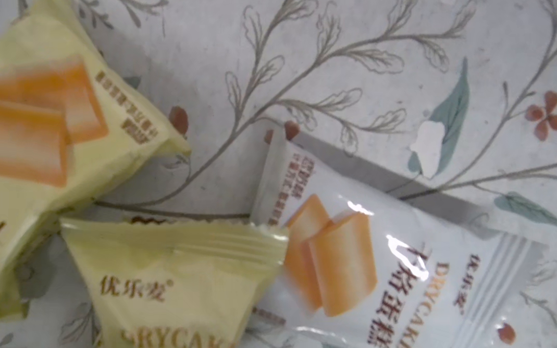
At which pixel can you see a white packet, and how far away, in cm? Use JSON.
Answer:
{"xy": [375, 264], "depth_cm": 10.4}

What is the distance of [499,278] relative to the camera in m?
0.121

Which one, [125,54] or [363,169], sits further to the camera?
[363,169]

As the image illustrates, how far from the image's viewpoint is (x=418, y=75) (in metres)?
0.124

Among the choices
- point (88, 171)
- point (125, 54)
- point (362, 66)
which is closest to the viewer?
point (88, 171)

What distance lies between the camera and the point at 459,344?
0.115 meters

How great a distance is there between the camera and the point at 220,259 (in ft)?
0.262

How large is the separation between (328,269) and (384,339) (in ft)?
0.083

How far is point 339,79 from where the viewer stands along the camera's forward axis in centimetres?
11.5

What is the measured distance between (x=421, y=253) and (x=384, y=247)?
10mm

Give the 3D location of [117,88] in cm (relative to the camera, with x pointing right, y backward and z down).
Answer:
(-3.6, -7.4, -1.8)

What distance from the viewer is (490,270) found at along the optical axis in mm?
118

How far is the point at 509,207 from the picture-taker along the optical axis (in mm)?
138

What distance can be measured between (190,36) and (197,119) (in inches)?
0.85

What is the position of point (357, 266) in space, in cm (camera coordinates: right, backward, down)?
(1.9, -10.2, 2.4)

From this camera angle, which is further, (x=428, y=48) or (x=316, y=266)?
(x=428, y=48)

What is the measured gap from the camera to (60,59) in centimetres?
7.0

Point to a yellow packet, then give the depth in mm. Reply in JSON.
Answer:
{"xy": [164, 324], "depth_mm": 71}
